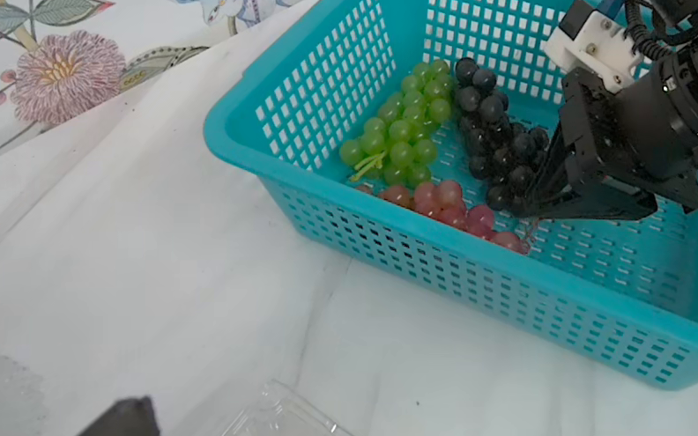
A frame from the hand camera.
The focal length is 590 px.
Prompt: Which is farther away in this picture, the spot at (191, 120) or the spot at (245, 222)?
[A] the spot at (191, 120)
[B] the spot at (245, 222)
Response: [A] the spot at (191, 120)

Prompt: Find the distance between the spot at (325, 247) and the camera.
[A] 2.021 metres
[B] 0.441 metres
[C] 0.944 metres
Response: [B] 0.441 metres

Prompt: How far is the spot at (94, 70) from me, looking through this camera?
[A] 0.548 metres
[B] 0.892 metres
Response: [A] 0.548 metres

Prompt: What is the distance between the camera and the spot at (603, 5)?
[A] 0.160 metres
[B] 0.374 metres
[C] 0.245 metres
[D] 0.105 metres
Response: [B] 0.374 metres

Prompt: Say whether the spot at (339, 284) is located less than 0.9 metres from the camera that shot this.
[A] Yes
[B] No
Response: [A] Yes

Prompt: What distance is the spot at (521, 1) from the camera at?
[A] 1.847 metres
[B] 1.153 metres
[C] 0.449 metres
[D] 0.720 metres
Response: [C] 0.449 metres

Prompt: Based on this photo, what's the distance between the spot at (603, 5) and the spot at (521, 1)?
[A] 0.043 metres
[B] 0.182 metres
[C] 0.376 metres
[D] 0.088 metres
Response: [D] 0.088 metres

